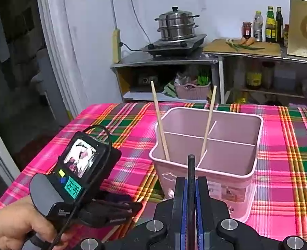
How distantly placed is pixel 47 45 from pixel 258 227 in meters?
1.465

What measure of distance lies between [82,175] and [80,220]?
55 mm

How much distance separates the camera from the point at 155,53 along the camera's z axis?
1.294m

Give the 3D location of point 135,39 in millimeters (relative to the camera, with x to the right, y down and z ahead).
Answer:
(-159, -668, 1571)

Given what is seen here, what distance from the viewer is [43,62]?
1737 mm

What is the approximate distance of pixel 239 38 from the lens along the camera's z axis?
1352mm

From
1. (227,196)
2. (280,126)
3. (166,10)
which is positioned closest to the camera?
(227,196)

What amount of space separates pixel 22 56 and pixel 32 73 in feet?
1.090

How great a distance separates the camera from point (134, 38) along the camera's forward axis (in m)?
1.561

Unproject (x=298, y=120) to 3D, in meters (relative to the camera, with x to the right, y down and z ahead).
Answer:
(0.377, -0.013, 0.457)

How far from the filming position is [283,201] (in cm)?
28.3

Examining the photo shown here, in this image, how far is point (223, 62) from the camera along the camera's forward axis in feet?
3.703

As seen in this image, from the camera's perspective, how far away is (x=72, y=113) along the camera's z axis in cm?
142.2

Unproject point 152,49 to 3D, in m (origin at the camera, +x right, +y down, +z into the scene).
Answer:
(-0.018, -0.474, 1.267)

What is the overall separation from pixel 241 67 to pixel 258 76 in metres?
0.138

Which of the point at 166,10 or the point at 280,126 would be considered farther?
the point at 166,10

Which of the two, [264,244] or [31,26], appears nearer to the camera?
[264,244]

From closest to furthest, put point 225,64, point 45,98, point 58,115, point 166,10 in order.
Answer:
point 225,64, point 166,10, point 58,115, point 45,98

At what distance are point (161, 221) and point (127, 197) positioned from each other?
0.966 ft

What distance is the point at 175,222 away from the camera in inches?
3.15

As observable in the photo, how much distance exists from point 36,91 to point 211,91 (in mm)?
2575

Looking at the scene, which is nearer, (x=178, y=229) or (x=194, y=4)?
(x=178, y=229)

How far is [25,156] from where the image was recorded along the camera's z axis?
1869mm
